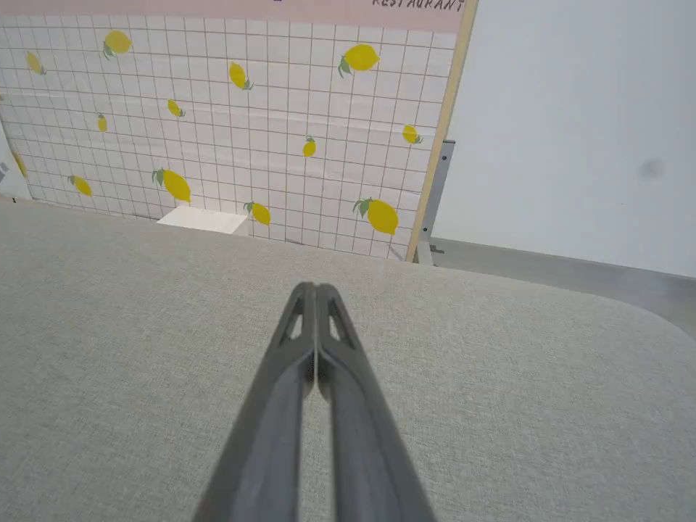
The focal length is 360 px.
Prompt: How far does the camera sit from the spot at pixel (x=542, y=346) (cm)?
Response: The depth is 35.4cm.

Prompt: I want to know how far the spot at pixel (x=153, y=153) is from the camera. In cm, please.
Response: 92.2cm from the camera.

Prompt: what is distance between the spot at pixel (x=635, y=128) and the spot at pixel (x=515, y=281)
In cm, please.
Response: approx 76.6cm

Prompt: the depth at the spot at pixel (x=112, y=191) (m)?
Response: The camera is 1.004m from the spot at pixel (x=112, y=191).

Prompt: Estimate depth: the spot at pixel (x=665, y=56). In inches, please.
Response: It's about 33.6in away.

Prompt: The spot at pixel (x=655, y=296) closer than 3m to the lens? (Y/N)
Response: Y

